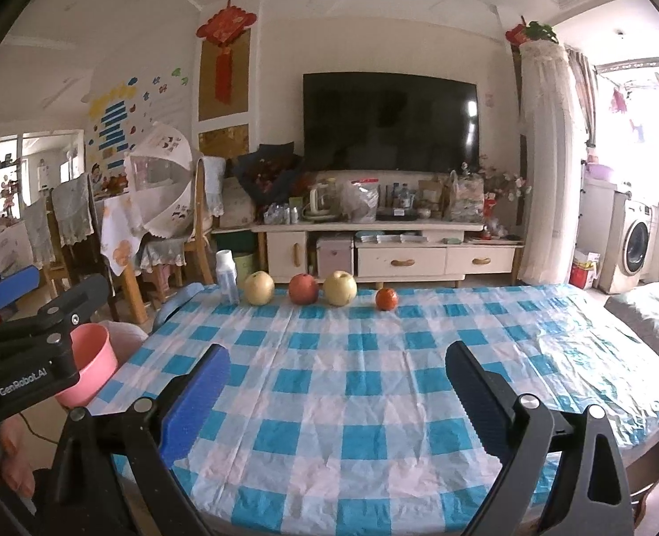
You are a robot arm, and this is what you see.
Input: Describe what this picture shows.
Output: Two black grippers with blue pads reach over a table with a checked cloth and a row of fruit, in a living room with a large TV on the far wall.
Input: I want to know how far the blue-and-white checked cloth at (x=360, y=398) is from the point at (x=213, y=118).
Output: 203 centimeters
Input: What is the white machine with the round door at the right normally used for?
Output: Washing clothes
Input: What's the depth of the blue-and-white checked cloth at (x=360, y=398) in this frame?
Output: 36 centimeters
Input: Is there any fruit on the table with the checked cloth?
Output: Yes, a few pieces of fruit sit along its far edge.
